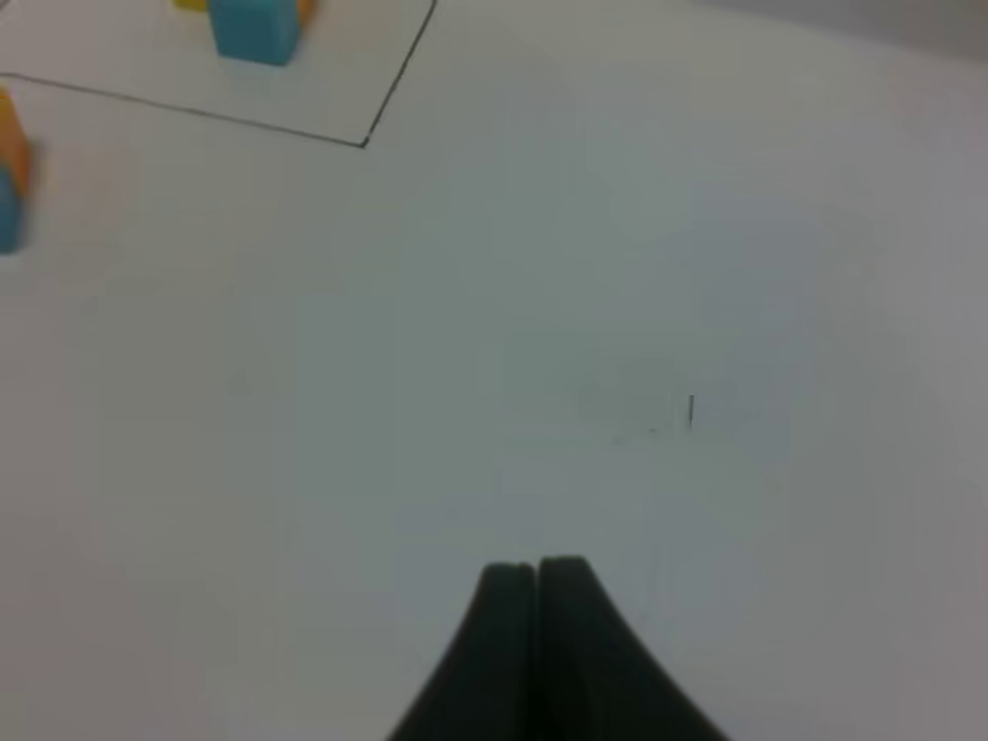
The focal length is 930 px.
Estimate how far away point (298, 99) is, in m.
0.54
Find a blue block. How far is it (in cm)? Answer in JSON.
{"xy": [252, 30], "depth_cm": 52.9}
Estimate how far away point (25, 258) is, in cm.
46.0
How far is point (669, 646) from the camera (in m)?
0.36
